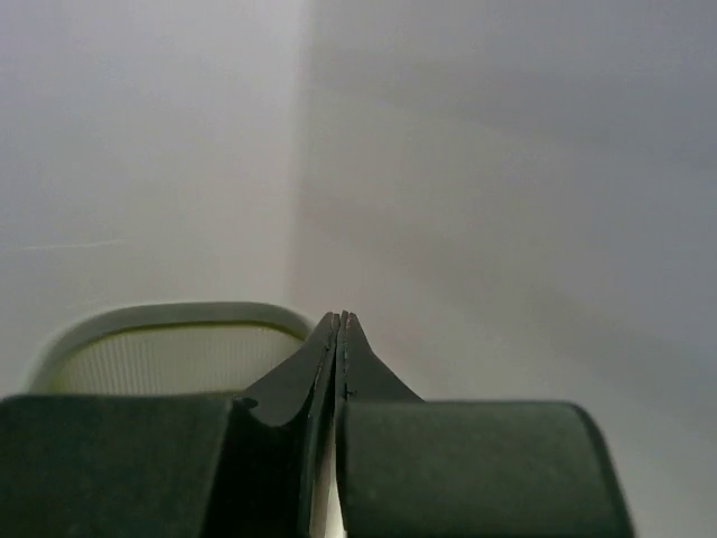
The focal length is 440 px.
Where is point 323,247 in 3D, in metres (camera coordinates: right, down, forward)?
(-0.054, -0.043, 0.665)

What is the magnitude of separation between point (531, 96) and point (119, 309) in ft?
1.438

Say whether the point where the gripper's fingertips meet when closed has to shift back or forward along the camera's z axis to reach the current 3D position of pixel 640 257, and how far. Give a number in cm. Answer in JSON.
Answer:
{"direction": "forward", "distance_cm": 20.2}

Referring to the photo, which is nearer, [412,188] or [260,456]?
[260,456]

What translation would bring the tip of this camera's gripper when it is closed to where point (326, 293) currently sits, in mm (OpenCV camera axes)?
(-44, 10, 537)

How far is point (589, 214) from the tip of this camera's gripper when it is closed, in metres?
0.309

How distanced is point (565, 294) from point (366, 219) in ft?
0.875

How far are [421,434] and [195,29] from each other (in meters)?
0.612

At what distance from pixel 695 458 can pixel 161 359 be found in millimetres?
506

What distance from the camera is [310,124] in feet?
2.035

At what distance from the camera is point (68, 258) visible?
1.727 feet

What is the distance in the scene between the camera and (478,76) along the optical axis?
1.363ft

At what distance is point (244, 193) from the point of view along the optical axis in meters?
0.661

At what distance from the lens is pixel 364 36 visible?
0.506 meters

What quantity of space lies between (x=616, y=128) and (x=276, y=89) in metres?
0.455

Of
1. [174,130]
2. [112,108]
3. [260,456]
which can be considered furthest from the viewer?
[174,130]

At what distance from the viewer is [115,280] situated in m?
0.577

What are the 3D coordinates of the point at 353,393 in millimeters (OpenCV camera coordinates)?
(-1, 22, 83)

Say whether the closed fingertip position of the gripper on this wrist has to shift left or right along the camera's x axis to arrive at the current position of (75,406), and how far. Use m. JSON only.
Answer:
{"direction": "left", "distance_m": 0.016}

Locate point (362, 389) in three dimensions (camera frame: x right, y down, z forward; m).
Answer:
(0.001, 0.022, 0.085)

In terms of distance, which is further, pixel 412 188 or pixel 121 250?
pixel 121 250

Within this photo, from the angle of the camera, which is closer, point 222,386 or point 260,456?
point 260,456

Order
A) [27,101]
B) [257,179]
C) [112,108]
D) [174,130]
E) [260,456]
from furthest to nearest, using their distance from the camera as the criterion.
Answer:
[257,179]
[174,130]
[112,108]
[27,101]
[260,456]

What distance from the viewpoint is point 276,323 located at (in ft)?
1.547

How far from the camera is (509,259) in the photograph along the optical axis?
43.9 centimetres

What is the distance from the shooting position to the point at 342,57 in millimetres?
540

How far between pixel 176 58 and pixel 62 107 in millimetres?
139
